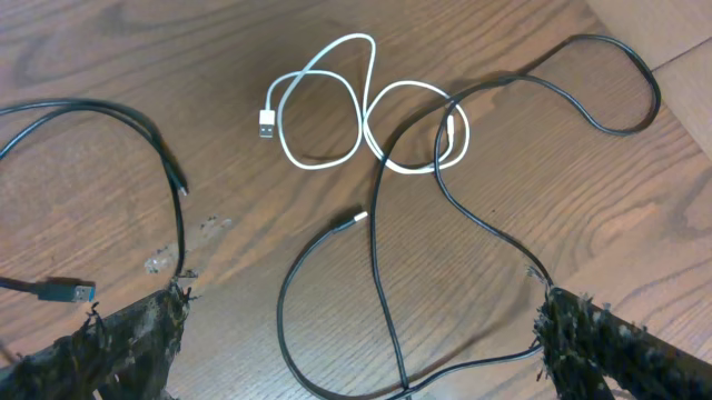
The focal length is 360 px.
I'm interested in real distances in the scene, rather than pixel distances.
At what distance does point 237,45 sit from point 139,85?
100mm

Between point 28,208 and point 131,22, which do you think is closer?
point 28,208

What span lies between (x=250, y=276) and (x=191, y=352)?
78 mm

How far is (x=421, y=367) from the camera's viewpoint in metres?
0.320

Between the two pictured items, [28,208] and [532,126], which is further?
[532,126]

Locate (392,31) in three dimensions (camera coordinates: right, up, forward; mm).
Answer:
(42, 177, 380)

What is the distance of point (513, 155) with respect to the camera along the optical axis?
36.8 cm

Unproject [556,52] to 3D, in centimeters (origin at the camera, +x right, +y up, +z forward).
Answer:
(22.7, 16.2, 39.8)

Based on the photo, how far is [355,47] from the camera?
0.372m

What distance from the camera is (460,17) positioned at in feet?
1.288

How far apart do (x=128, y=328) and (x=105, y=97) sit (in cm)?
33.8

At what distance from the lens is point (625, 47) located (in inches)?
15.92

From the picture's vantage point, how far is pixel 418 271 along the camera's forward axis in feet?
1.103

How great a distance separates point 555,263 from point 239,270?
301 millimetres

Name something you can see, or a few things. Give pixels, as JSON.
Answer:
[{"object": "long black cable", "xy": [378, 277]}, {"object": "looped white cable", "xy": [365, 106]}]

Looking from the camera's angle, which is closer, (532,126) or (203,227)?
(203,227)

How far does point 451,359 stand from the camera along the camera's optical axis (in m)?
0.324

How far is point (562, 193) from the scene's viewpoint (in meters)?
0.366
